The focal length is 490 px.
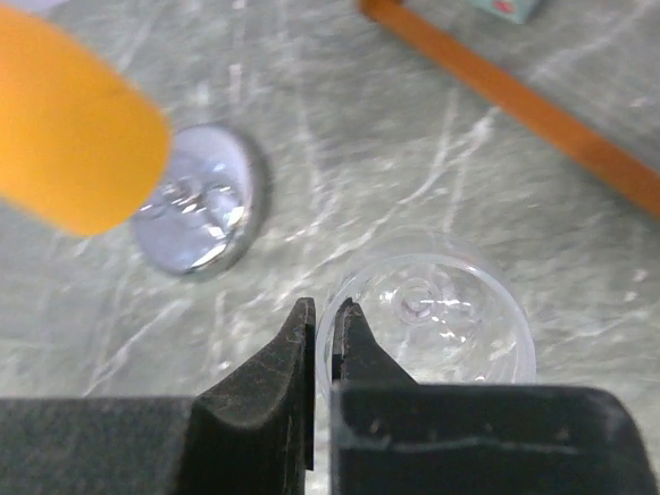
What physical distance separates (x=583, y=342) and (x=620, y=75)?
0.182m

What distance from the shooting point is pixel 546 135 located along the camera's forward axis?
320 millimetres

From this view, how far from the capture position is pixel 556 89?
34.1cm

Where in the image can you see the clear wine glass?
(436, 310)

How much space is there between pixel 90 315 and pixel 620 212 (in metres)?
0.481

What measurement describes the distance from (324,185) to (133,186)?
0.203 meters

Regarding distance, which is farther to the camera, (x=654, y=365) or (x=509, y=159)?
(x=509, y=159)

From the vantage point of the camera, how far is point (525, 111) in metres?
0.329

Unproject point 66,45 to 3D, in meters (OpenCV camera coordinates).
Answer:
(-0.108, -0.083, 0.207)

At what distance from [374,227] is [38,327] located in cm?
39.1

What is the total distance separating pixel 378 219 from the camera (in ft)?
1.263

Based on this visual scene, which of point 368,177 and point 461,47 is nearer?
point 461,47

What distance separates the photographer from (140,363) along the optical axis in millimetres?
463

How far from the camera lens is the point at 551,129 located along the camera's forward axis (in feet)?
1.049

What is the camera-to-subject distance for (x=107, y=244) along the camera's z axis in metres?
0.515

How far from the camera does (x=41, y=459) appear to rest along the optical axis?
3.1 centimetres

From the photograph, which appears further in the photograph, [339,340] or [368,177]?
[368,177]

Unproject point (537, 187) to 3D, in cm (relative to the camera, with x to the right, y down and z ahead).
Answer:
(14.5, -4.1, 33.5)
